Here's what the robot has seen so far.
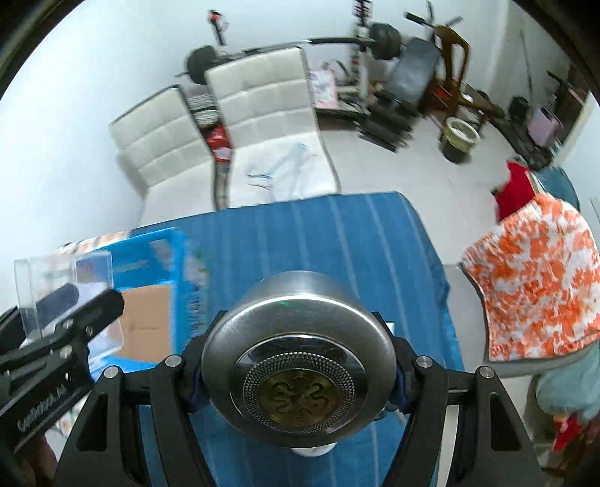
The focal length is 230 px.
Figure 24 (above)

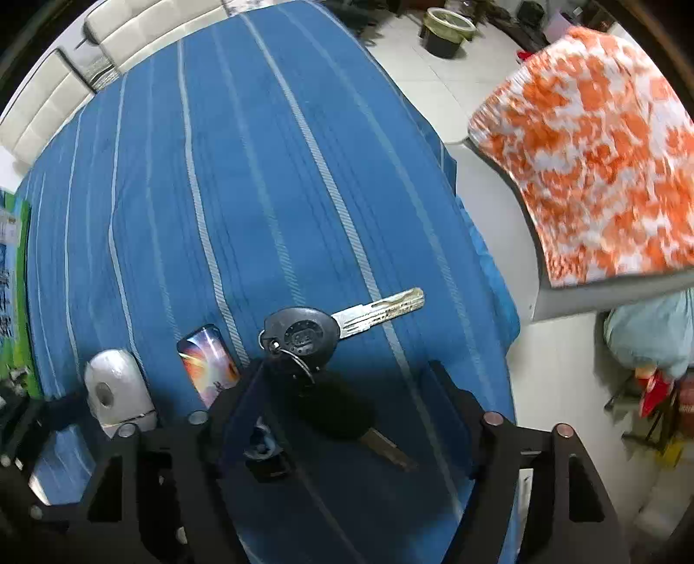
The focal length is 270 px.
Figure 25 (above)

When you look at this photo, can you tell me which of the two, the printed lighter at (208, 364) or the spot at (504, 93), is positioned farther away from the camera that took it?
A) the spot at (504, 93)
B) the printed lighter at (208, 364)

A

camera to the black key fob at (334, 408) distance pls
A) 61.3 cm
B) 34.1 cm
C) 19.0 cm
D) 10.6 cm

D

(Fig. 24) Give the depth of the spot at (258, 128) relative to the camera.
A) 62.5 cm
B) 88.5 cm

B

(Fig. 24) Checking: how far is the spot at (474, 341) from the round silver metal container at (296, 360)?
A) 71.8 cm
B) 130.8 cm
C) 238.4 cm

A

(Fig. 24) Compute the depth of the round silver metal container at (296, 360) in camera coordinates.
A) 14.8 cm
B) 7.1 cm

B

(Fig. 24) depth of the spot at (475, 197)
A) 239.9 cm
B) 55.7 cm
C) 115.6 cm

C

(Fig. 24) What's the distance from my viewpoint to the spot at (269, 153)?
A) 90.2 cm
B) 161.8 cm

A

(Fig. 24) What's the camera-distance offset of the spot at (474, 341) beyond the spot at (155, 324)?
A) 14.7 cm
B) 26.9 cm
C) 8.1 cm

A

